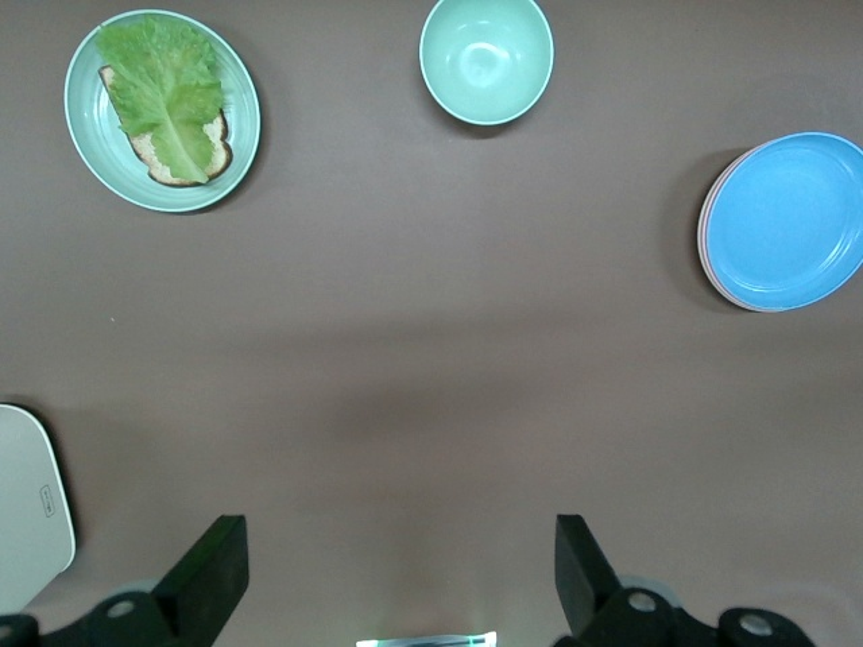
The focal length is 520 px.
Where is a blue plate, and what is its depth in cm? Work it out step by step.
Location: (788, 220)
Opposite edges: (779, 138), (779, 312)
Size in the image = 312 − 138 = 174 px
True size ≈ 20.0 cm
Depth = focal length × true size ÷ size in the image = 520 × 20.0 ÷ 174 = 59.8 cm
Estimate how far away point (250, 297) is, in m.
0.612
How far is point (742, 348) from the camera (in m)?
0.650
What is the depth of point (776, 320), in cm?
64.4
